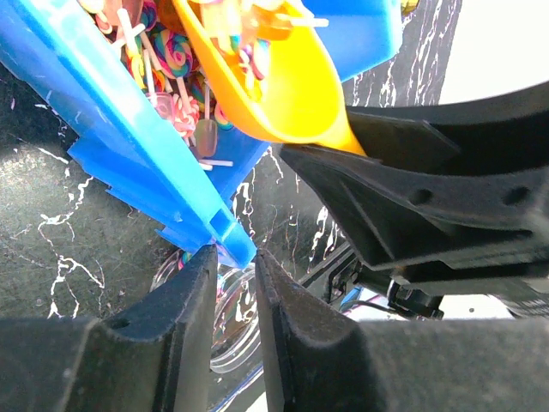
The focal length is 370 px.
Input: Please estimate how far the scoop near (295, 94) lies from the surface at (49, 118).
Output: 12.5 cm
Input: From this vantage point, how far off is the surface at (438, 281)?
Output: 16.9 cm
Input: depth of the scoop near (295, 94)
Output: 19.3 cm
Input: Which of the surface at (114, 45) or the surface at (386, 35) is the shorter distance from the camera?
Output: the surface at (114, 45)
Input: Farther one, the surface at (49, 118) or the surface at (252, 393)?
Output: the surface at (252, 393)
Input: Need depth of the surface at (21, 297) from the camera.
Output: 19.3 cm
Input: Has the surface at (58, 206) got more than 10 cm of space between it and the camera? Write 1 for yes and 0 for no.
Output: 1
